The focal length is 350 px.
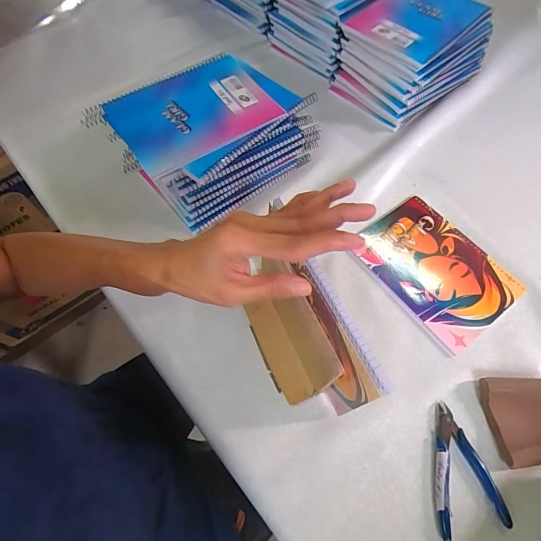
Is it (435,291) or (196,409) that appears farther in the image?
(435,291)

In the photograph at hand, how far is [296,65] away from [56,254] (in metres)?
0.564

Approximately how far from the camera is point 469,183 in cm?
55.8

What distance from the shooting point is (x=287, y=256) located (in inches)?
8.86

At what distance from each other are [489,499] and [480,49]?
0.661 metres

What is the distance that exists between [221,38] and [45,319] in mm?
987

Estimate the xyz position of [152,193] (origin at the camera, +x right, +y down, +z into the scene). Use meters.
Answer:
(-0.177, -0.116, 0.527)

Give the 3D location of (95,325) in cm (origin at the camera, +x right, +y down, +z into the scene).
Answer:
(-67.1, 21.0, 133.9)

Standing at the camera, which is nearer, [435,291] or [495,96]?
[435,291]

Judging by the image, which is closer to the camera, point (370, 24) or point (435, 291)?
point (435, 291)

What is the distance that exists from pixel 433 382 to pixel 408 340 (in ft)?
0.176

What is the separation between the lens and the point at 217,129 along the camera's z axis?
453 mm

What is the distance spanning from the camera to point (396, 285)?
46.9 cm

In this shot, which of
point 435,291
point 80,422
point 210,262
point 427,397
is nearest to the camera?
point 210,262

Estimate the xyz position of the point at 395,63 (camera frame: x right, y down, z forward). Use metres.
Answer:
(0.190, -0.315, 0.532)

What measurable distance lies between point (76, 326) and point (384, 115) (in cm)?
126.7

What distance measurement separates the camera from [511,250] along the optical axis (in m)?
0.495

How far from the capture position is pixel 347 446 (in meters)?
0.380

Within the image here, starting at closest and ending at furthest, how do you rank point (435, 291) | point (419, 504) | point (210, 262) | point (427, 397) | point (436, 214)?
point (210, 262) < point (419, 504) < point (427, 397) < point (435, 291) < point (436, 214)

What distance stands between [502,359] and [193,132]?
477mm

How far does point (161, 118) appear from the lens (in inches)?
17.94

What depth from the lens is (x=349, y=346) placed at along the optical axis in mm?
279

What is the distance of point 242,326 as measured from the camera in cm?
43.9
